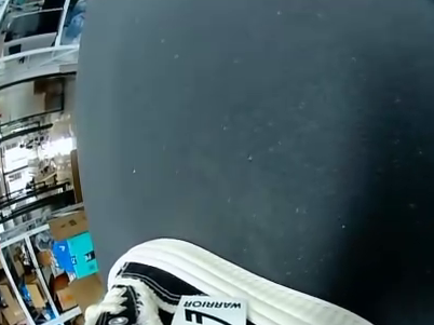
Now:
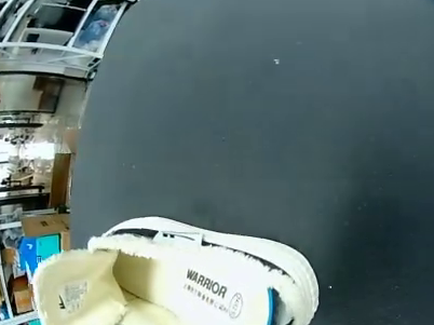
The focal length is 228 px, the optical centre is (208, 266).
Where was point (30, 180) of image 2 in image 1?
[55, 178]
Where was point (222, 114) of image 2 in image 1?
[237, 83]
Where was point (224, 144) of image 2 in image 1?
[248, 131]
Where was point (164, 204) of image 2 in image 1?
[183, 223]
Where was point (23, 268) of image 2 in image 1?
[61, 267]
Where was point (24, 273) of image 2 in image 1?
[63, 271]
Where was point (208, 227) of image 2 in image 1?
[244, 260]
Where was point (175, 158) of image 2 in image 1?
[181, 157]
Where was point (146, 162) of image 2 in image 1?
[146, 165]
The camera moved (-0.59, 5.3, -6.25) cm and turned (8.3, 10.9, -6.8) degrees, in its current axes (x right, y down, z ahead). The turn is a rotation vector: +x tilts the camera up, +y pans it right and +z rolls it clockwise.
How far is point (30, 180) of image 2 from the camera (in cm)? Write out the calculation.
Match in image 1: (55, 178)
Lens distortion: too large to triangulate
Depth ≈ 303.3 cm
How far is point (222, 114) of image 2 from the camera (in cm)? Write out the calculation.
Match in image 1: (237, 83)
Lens distortion: too large to triangulate
Depth ≈ 17.1 cm
